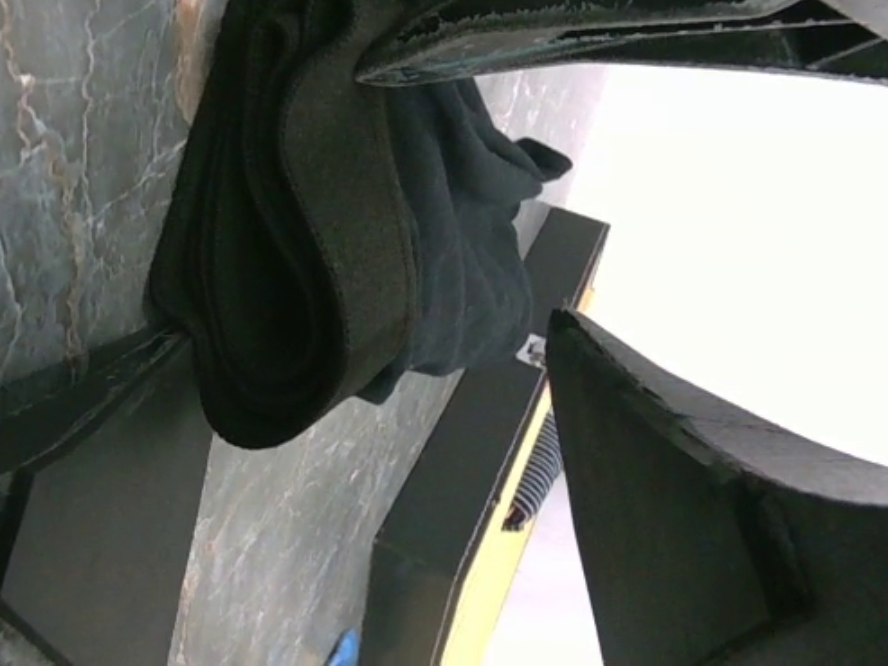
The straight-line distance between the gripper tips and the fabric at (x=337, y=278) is 0.021 m.
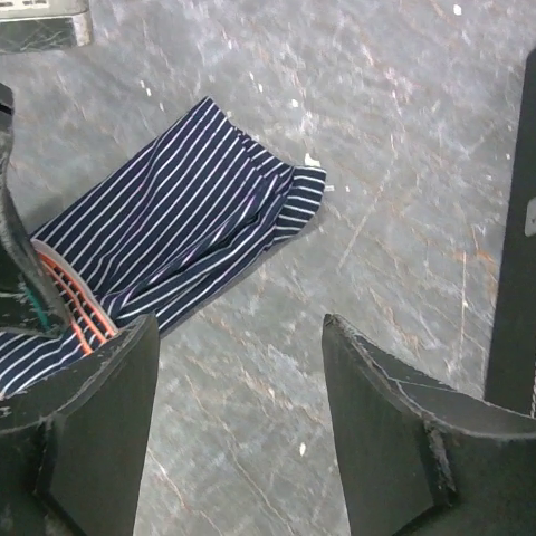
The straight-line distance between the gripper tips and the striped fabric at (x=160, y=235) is 0.143 m.
